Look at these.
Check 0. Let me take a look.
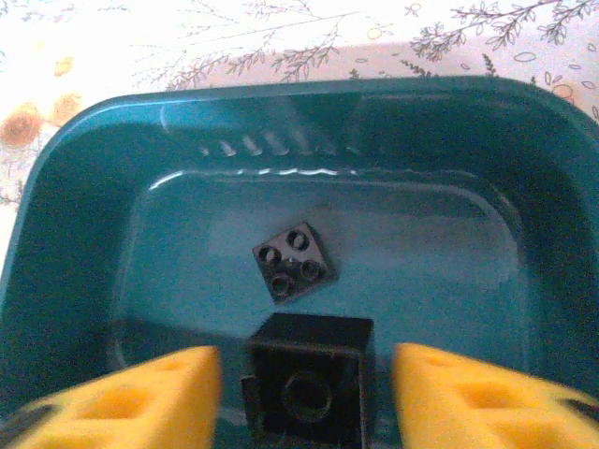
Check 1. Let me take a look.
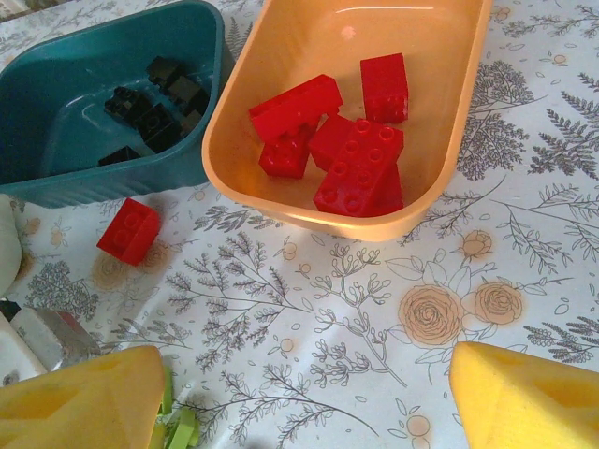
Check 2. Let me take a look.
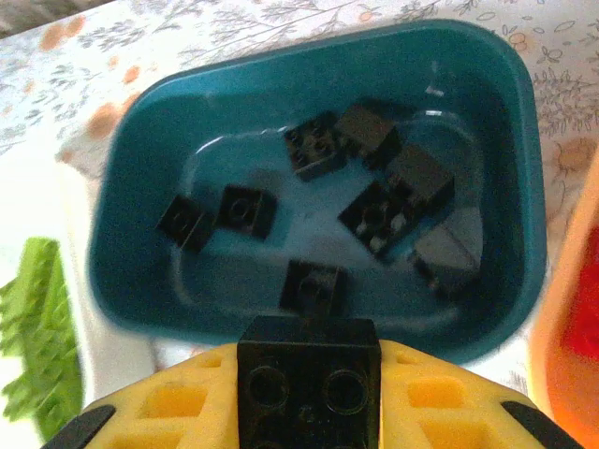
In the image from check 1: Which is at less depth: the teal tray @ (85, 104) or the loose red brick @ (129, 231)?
loose red brick
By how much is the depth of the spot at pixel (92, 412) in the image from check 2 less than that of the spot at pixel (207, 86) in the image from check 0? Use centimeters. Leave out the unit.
17.9
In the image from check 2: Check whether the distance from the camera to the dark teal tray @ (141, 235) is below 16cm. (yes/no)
No.
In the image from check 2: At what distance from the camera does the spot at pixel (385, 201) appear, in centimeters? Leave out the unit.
20.5
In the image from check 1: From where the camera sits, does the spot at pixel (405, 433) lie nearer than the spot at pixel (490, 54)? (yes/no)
Yes.
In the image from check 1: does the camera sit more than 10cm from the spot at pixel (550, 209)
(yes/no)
Yes.
